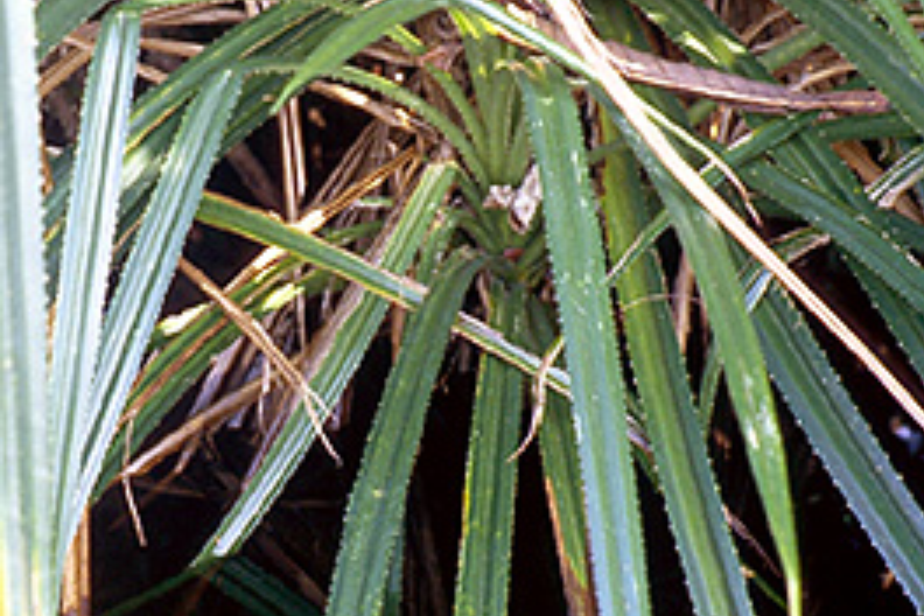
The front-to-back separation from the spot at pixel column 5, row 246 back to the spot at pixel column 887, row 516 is forty-six centimetres.
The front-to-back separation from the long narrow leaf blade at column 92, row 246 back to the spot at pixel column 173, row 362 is forty-two centimetres.
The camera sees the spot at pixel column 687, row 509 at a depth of one hundred fifty-five centimetres.
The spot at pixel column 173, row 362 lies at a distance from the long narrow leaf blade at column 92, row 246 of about forty-four centimetres.
